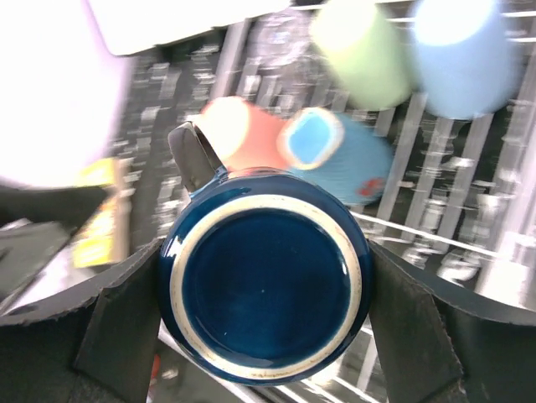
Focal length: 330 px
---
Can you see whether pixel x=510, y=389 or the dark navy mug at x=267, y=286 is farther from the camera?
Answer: The dark navy mug at x=267, y=286.
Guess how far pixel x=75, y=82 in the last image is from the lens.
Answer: 64.4 cm.
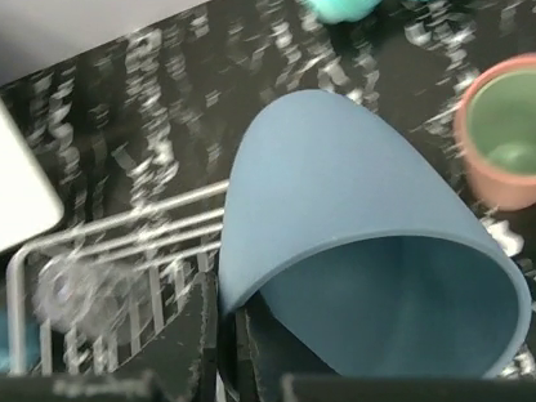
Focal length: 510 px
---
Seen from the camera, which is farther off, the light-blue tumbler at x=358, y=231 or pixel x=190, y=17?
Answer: Pixel x=190, y=17.
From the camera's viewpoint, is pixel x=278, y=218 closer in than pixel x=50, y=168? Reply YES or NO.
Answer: YES.
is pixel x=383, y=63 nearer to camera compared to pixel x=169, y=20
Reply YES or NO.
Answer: YES.
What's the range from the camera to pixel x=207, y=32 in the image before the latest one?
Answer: 52.1 cm.
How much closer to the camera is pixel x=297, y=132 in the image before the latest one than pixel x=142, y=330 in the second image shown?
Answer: 24.3 cm.
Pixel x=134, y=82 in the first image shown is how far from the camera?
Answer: 67.8 cm.
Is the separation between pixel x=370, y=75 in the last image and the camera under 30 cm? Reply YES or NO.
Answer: NO.
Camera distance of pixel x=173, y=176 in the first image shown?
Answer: 56.7 cm.
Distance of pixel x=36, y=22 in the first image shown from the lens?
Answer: 57.4 cm.
